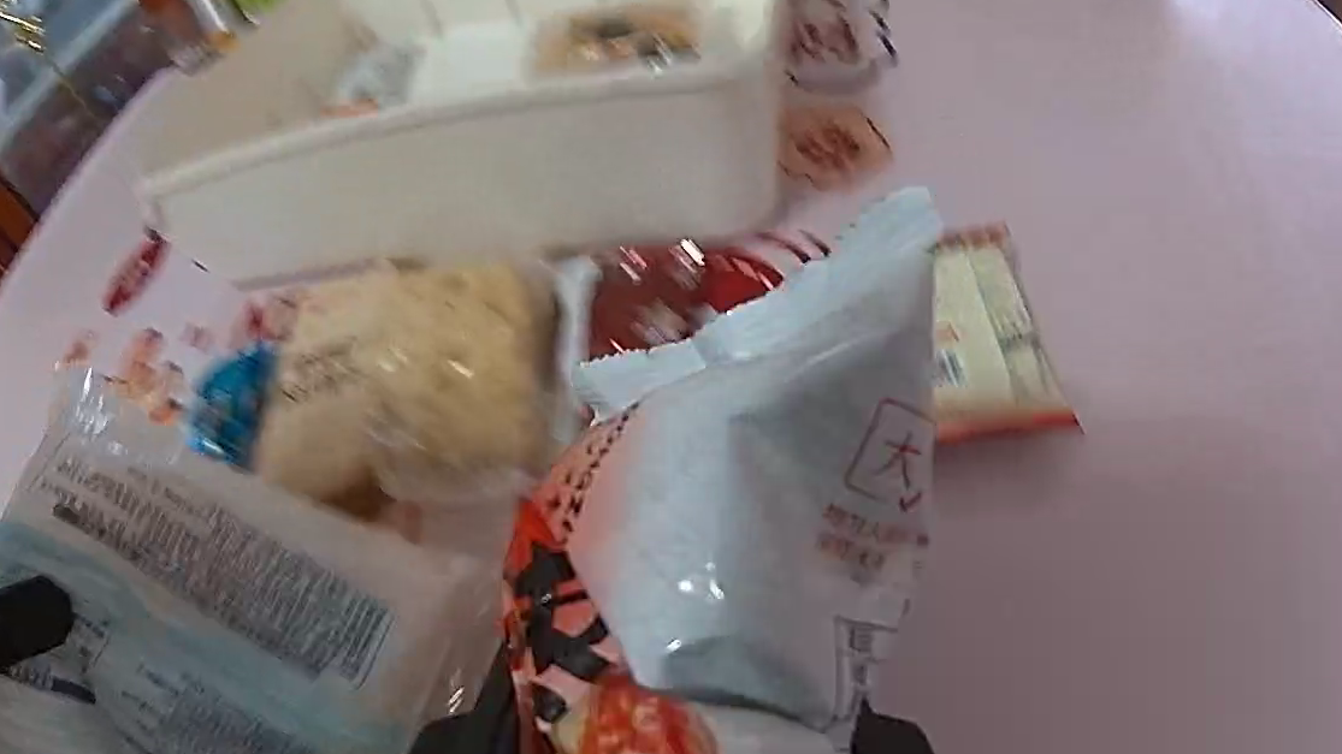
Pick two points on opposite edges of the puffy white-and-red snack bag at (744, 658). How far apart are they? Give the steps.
Actual size ≈ 4.7 cm
Edge pixels: (508, 644), (878, 666)
Size in the image = √((878 − 508)² + (666 − 644)²) = 371 px
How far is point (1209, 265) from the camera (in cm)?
23.2
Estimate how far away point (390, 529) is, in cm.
24.8
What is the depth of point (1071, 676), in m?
0.18
